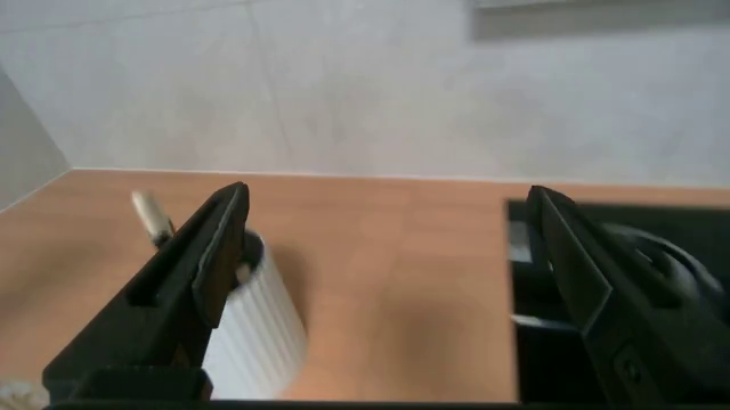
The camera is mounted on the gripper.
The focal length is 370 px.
the holder @ (257, 325) camera depth (cm): 43.4
which nearer the surface at (614, 222) vs the surface at (534, 166): surface at (614, 222)
the surface at (525, 285) distance from viewpoint (cm): 57.3
closer one (the surface at (107, 175), the surface at (339, 288)): surface at (339, 288)
the surface at (281, 58) depth (cm): 76.5
the surface at (372, 251) depth (cm): 68.5
the surface at (339, 288) / the holder @ (257, 325) distance (cm): 20.8
